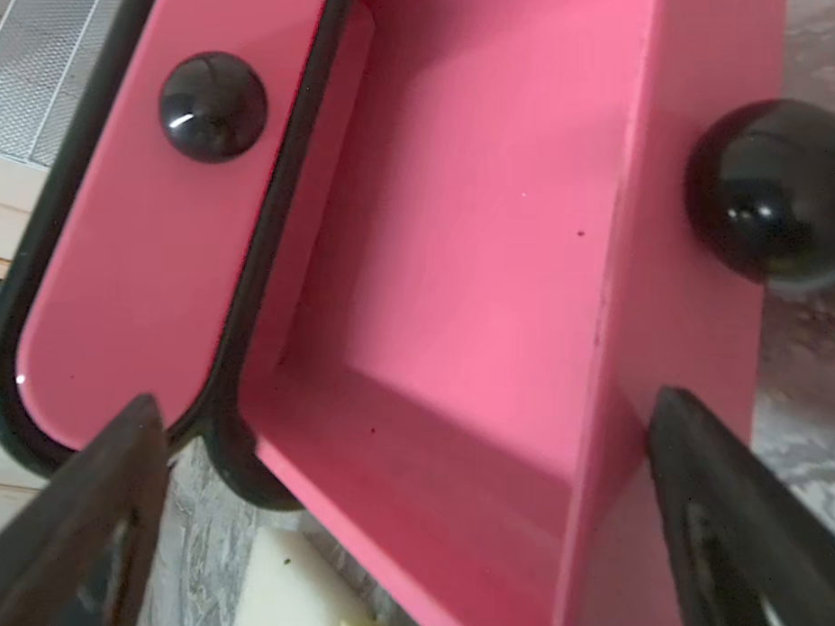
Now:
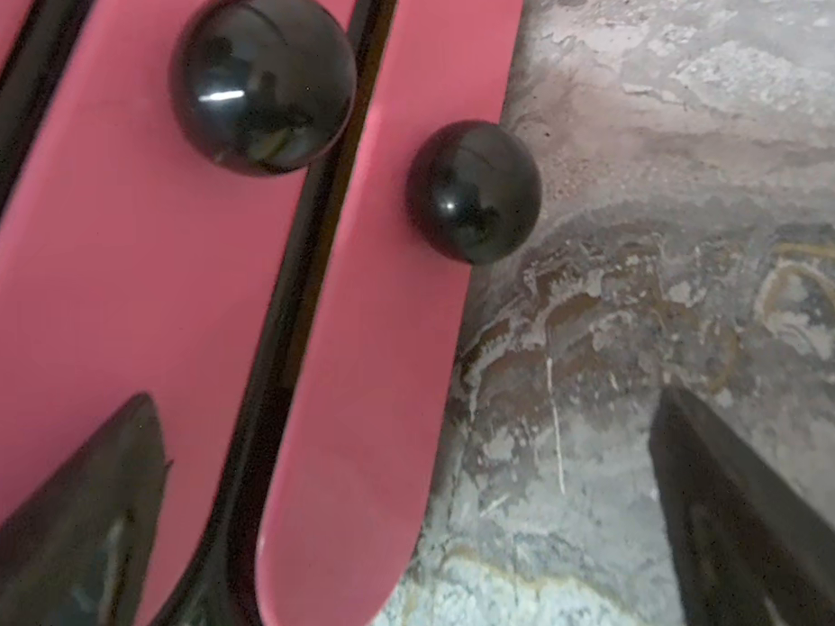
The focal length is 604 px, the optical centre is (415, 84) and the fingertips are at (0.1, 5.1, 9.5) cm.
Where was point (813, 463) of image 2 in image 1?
[793, 375]
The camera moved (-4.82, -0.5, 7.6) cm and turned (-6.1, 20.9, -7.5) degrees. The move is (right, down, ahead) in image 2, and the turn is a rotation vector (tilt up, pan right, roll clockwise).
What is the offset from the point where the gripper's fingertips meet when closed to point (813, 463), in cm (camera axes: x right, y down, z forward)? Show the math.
Match in image 1: (793, 375)
Lens distortion: small
With the camera's turn undone = (793, 375) rotated by (6.1, -20.9, 7.5) degrees = (496, 294)
Shift in x = 496 - 813 = -317 px
Pixels from centre = 496 - 415 = 81 px
Depth = (focal length * move right - pixels from centre * move ahead) / shift = (604 * (-4.82) - 81 * 7.6) / (-317) = (-2911.28 - 615.6) / (-317) = -3526.88 / (-317) = 11.1 cm
Right of the camera: about 7.4 cm
Down from the camera: about 6.5 cm
Offset = (right, down, depth) - fingertips = (7.4, 6.5, 11.1) - (0.1, 5.1, 9.5) = (7.3, 1.4, 1.6) cm
Would closing now pinch that exact spot? no
